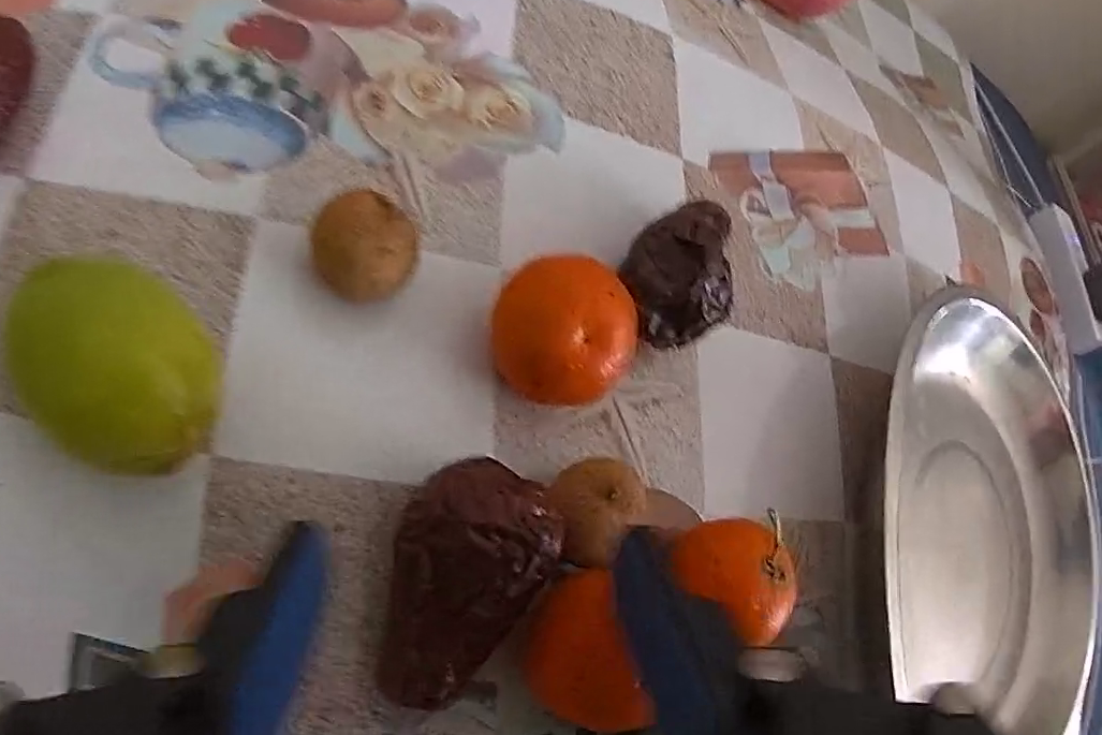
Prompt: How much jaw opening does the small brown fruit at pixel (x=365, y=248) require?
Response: 2.6 cm.

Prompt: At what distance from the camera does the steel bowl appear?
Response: 23.9 cm.

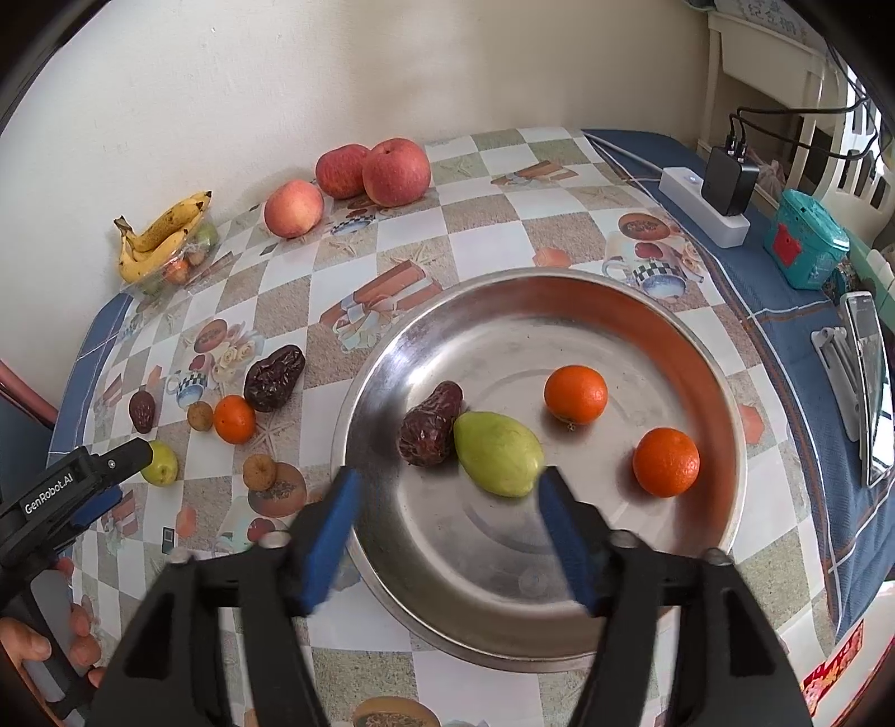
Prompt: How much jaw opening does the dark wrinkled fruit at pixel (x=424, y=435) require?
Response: 2.7 cm.

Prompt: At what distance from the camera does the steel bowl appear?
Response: 17.2 cm.

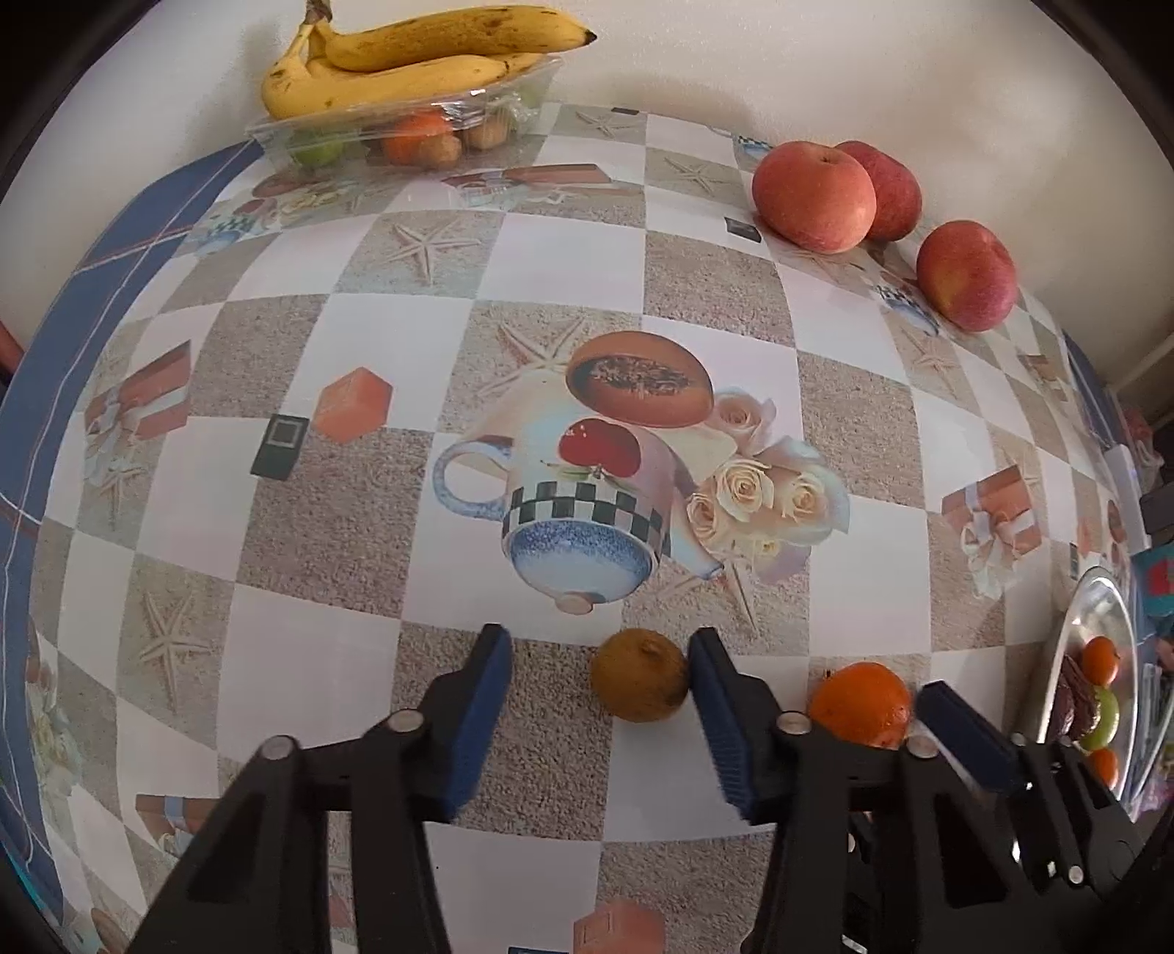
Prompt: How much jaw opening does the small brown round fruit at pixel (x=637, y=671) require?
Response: 2.6 cm.

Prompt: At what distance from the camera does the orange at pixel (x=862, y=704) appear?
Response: 10.6 cm.

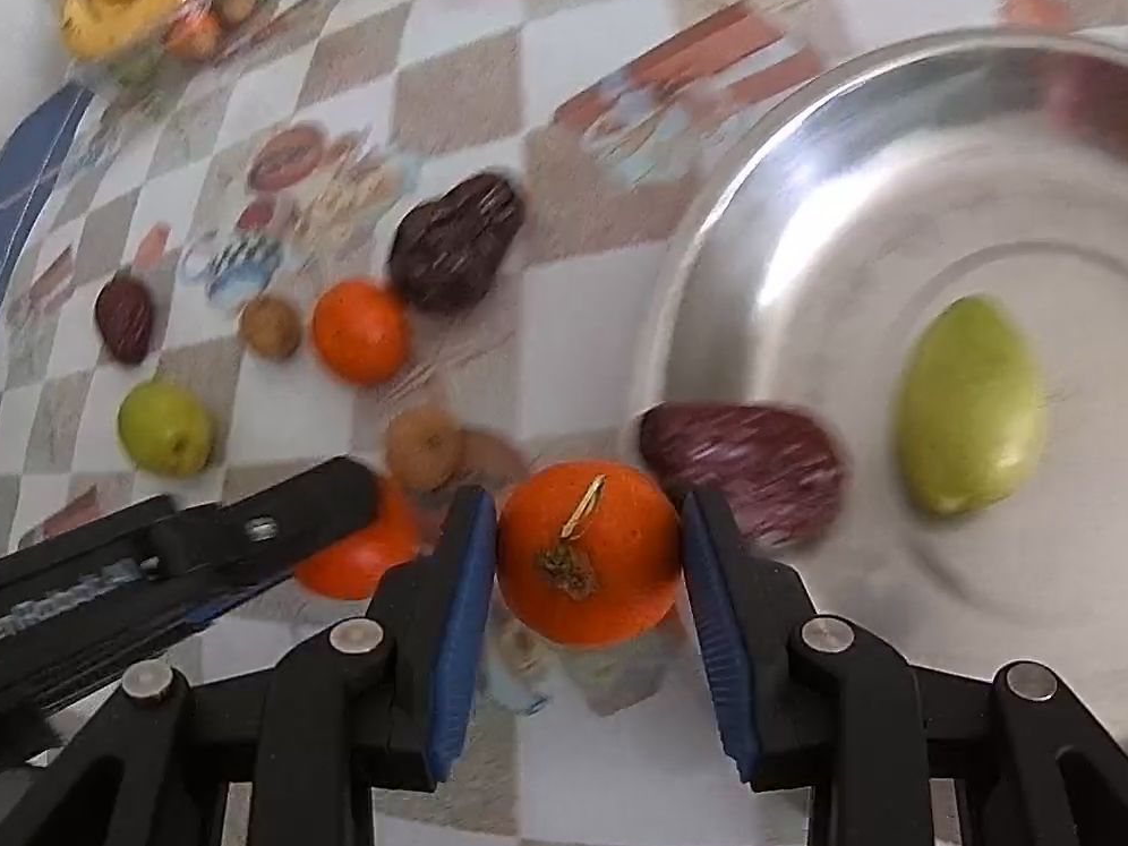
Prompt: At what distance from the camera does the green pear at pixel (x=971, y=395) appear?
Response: 14.2 cm.

